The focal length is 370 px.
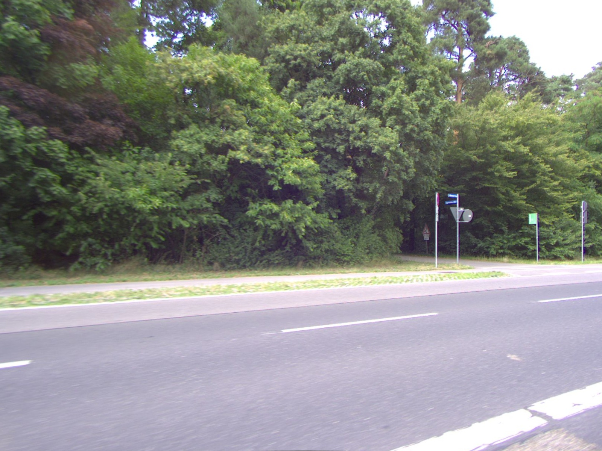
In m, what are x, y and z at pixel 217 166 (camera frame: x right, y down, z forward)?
(-2.90, -1.97, 12.99)

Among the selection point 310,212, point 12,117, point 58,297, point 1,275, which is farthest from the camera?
point 310,212

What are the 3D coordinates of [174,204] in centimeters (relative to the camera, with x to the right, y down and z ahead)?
(-424, -67, 1251)

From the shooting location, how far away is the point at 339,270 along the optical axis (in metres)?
14.1

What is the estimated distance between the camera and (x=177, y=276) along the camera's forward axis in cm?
1151

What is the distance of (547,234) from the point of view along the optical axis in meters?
23.9

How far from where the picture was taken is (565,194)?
23160mm

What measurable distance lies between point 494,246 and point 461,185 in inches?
176

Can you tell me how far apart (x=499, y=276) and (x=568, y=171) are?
713 inches

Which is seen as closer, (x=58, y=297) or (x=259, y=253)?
(x=58, y=297)

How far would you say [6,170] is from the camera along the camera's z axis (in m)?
10.2

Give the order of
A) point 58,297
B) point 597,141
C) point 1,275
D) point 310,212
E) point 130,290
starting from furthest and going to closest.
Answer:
point 597,141
point 310,212
point 1,275
point 130,290
point 58,297

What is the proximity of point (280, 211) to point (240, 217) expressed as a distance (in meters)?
1.83

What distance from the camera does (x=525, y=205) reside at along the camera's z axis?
2448 centimetres

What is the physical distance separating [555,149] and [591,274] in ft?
51.1

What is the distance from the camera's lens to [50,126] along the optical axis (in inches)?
415

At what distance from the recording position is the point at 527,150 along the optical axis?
23.9 meters

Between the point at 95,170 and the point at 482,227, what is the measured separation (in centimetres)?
2350

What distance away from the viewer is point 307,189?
15464 millimetres

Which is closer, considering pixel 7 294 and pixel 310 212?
pixel 7 294

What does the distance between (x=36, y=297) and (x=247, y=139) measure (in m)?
7.70

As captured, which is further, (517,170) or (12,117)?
(517,170)

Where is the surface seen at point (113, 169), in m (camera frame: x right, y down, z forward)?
(-5.64, -1.61, 11.28)
